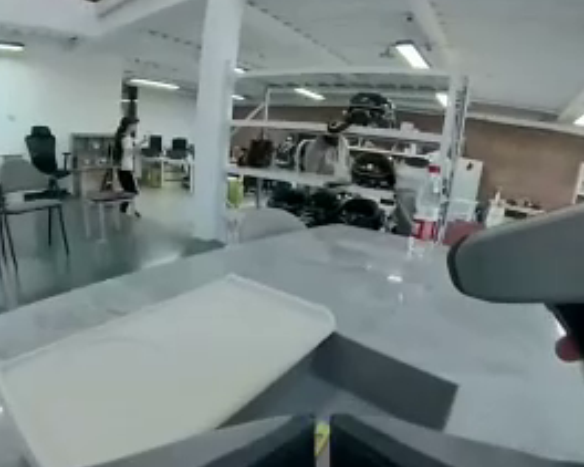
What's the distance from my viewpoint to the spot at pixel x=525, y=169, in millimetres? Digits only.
4737
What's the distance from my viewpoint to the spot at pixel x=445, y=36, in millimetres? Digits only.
3519
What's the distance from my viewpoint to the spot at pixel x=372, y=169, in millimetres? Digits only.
2345
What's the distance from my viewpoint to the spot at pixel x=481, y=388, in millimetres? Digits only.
310
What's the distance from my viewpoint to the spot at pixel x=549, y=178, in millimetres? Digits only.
4545
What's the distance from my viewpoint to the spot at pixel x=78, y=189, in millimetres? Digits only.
4722
